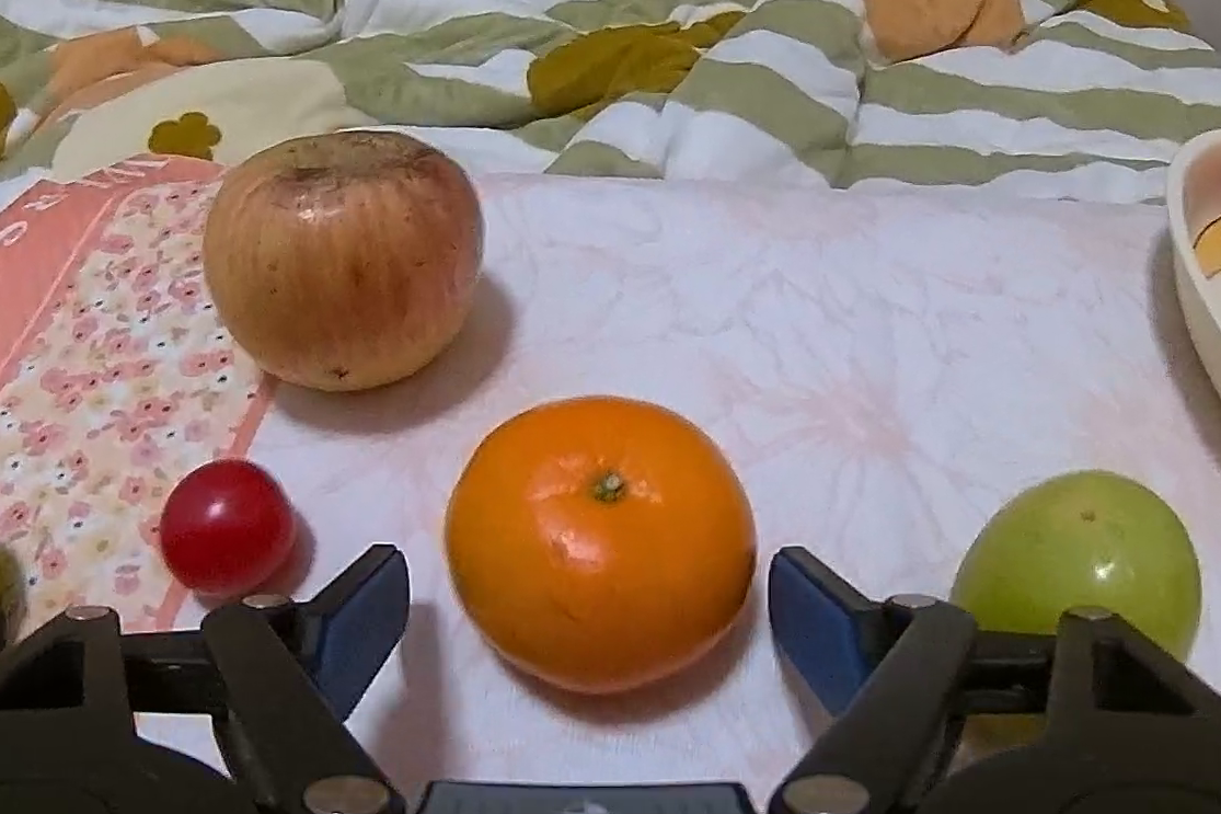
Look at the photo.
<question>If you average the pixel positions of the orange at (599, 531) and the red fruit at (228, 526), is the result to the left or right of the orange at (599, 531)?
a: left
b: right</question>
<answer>a</answer>
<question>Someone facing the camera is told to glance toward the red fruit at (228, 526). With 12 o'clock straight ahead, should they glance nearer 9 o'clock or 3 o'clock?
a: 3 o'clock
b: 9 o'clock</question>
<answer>a</answer>
